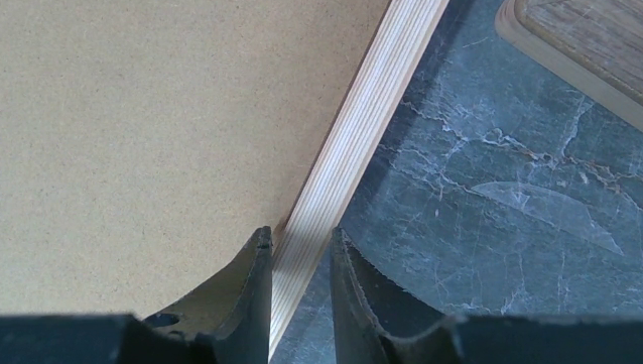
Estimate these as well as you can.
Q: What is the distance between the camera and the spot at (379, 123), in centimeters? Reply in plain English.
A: The distance from the camera to the spot at (379, 123) is 14.5cm.
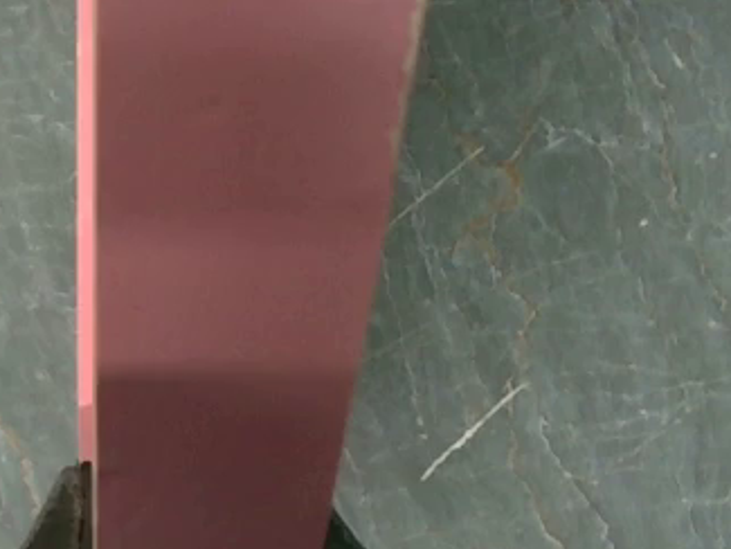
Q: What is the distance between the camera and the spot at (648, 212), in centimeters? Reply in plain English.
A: The distance from the camera to the spot at (648, 212) is 32.6cm.
